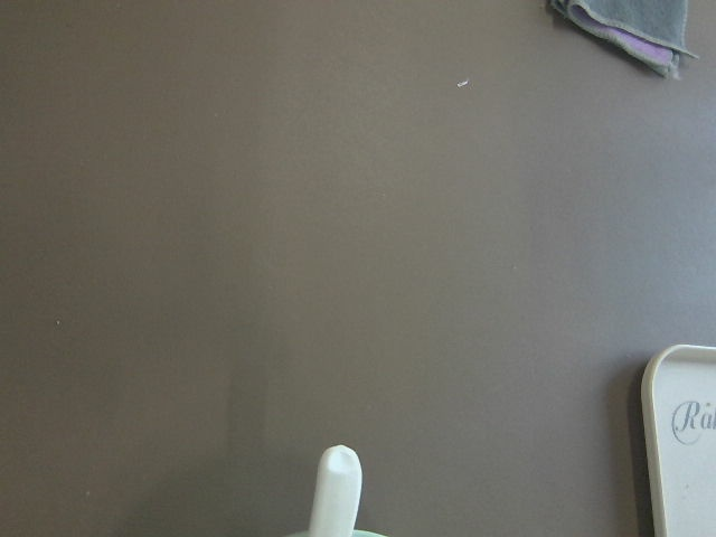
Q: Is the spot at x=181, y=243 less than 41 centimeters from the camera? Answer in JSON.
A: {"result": true}
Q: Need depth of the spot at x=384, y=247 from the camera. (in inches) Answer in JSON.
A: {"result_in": 11.6}
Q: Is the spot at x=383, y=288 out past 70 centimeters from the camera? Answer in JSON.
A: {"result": false}
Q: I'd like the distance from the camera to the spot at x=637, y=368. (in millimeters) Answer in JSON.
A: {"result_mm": 335}
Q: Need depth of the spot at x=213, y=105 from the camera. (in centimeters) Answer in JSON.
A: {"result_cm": 28.1}
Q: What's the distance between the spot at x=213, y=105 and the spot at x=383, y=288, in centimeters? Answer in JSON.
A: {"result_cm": 13.5}
